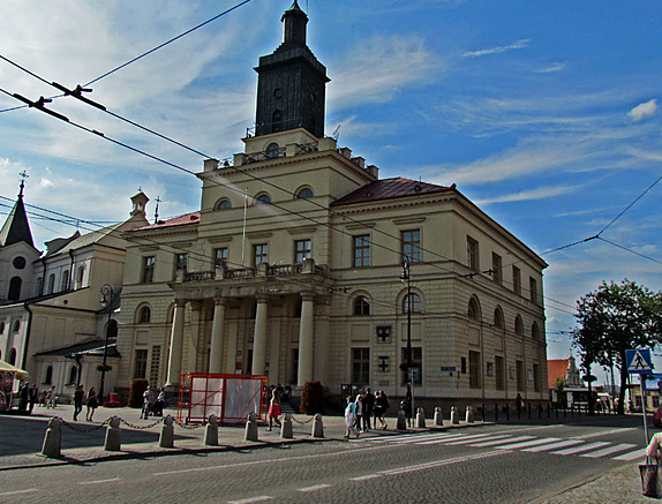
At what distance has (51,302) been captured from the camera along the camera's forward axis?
178 ft

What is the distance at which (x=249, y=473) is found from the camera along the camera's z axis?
504 inches

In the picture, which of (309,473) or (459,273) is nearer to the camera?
(309,473)

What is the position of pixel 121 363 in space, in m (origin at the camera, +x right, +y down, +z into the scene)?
(-16.51, 8.82, 48.69)

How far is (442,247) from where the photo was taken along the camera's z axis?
1527 inches

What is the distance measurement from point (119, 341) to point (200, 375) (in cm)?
2601

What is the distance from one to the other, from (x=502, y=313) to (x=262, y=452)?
32.4m

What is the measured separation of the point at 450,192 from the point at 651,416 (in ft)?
84.8

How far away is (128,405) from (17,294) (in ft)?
97.9

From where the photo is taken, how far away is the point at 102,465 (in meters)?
13.7

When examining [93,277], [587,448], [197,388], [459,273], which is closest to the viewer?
[587,448]

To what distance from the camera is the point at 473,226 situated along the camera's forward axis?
140 ft

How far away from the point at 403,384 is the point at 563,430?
412 inches

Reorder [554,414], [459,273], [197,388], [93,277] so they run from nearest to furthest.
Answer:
[197,388], [459,273], [554,414], [93,277]

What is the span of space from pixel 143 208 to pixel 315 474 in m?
54.8

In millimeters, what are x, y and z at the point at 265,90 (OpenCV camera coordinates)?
(-5099, -12633, 48604)

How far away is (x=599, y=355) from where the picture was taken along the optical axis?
67.2 metres

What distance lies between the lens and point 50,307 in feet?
176

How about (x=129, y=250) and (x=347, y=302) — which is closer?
(x=347, y=302)

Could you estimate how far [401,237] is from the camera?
40.5 m

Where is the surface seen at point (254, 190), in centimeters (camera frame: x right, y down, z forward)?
(-561, -447, 4548)

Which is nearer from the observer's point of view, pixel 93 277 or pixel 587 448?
pixel 587 448

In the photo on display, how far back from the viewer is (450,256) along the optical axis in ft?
126
